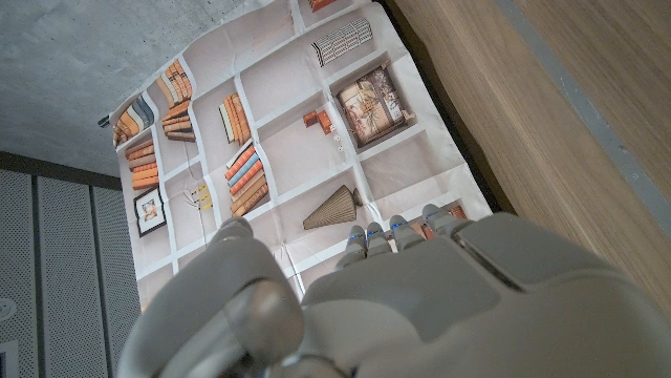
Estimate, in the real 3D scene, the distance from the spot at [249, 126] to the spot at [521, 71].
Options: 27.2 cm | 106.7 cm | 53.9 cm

53.9 cm

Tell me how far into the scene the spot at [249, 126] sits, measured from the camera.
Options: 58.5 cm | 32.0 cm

58.5 cm

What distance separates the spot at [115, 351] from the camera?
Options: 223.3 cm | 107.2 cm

107.2 cm

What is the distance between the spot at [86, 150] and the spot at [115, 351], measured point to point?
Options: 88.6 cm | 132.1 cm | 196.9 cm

88.6 cm

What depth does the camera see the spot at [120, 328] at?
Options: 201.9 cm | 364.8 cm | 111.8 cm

111.8 cm

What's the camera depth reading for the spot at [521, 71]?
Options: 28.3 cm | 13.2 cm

28.3 cm

